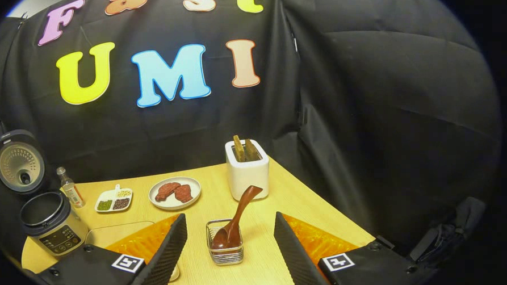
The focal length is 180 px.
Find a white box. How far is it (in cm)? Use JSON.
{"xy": [247, 172], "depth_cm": 53.4}
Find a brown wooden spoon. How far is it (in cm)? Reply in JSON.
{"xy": [227, 239], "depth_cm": 33.4}
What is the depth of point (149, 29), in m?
0.679
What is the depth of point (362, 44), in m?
0.551
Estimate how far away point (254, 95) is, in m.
0.995
